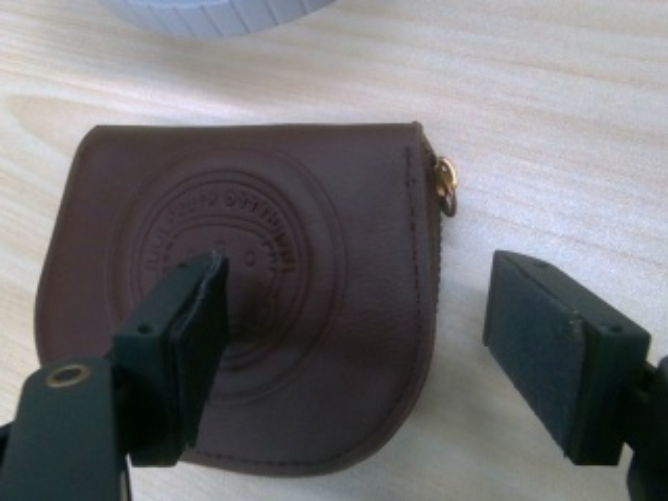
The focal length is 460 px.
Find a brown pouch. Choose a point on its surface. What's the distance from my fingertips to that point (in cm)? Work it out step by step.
Where the fingertips would meet: pixel (352, 277), depth ≈ 11.2 cm
Brown pouch: pixel (305, 197), depth ≈ 11.0 cm
Forward = object depth − fingertip depth = 11.0 − 11.2 = -0.2 cm
Right of the fingertips ≈ -1.1 cm
Down from the fingertips ≈ -1.9 cm
Total distance = √(forward² + right² + down²) = √((-0.2)² + (-1.1)² + (-1.9)²) = 2.2 cm
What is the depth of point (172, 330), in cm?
7.0
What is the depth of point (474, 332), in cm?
11.8
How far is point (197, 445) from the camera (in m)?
0.111
